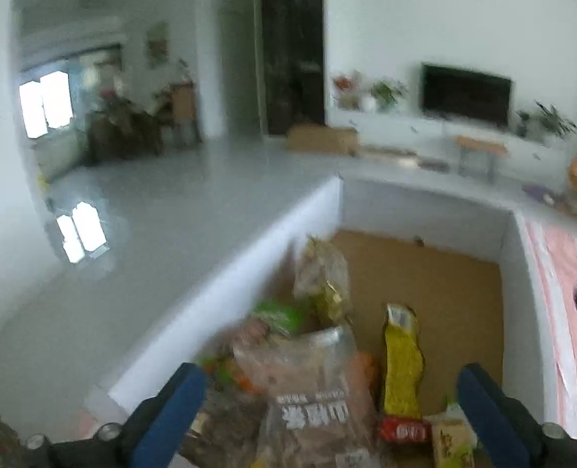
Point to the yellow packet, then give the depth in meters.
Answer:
[402,364], 0.236 meters

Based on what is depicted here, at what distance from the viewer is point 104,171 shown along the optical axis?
3.57 metres

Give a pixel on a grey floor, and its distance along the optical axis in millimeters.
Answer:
(165,214), 2098 millimeters

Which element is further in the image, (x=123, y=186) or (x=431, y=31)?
(x=123, y=186)

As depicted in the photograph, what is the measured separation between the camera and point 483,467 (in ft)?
0.49

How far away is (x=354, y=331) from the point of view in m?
0.31

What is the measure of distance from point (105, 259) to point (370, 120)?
255.6cm

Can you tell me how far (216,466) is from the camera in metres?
0.19

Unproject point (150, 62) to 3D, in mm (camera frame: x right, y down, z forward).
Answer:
(-2212, -2738, 3929)

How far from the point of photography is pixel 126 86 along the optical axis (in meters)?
4.25

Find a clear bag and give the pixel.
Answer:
(320, 424)

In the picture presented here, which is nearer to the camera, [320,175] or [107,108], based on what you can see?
[320,175]

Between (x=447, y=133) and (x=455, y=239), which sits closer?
(x=455, y=239)

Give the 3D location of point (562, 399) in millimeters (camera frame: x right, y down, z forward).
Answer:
(278, 162, 185)

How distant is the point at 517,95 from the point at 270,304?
117.76 inches

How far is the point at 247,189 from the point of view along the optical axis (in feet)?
7.52

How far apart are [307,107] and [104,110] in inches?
125.91

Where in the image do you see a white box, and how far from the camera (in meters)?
(520, 254), 0.269 meters

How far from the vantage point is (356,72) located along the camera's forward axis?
278.6cm

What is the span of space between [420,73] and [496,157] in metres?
1.06

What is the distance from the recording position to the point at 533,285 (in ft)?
0.67
